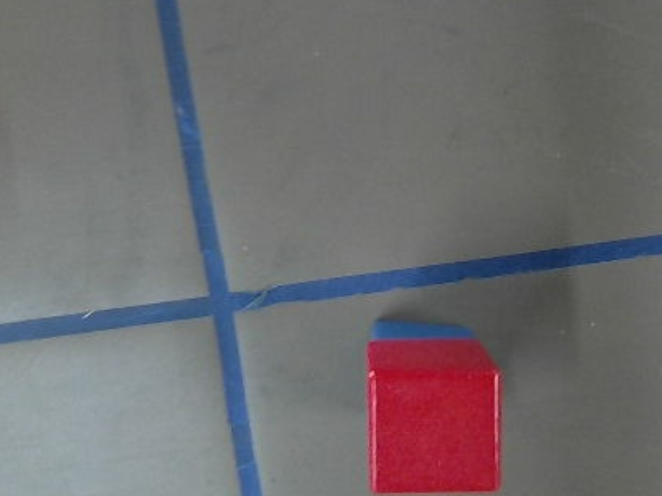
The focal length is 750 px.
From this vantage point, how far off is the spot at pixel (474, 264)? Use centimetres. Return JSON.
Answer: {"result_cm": 36.3}
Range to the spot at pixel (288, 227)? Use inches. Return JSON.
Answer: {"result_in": 14.3}
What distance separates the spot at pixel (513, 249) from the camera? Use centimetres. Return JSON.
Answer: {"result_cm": 36.1}
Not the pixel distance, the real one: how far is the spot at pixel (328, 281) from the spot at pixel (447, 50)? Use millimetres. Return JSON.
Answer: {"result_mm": 124}
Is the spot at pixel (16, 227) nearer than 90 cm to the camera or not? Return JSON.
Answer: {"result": true}
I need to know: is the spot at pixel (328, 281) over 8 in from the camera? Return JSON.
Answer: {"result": true}
